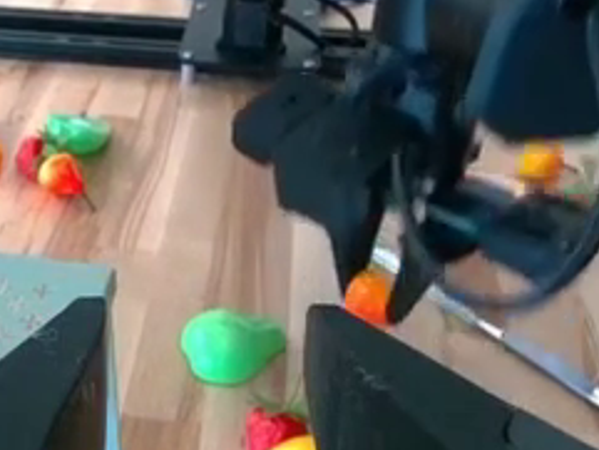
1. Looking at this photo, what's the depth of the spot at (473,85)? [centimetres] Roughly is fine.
30 cm.
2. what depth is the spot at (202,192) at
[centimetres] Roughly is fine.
60 cm.
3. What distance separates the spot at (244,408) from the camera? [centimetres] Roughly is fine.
45 cm.
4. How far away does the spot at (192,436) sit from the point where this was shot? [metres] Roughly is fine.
0.43 m.
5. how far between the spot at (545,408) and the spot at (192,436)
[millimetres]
195 mm.
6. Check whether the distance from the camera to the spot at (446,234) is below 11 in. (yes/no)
No.
